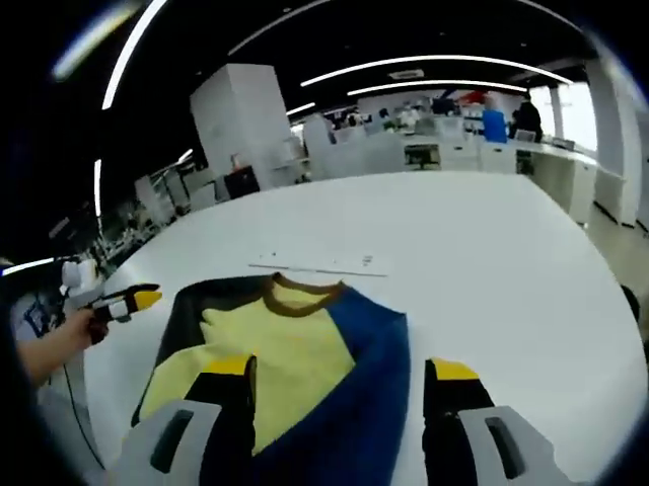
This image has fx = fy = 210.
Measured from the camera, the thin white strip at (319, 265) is 14 in away.
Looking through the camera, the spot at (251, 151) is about 92 in away.
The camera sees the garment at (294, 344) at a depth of 9 in.
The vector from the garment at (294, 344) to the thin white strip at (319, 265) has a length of 6 in.
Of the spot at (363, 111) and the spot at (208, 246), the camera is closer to the spot at (208, 246).
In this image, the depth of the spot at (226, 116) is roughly 84 in.
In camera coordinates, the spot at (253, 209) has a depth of 33 in.
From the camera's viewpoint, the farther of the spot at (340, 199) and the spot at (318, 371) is the spot at (340, 199).
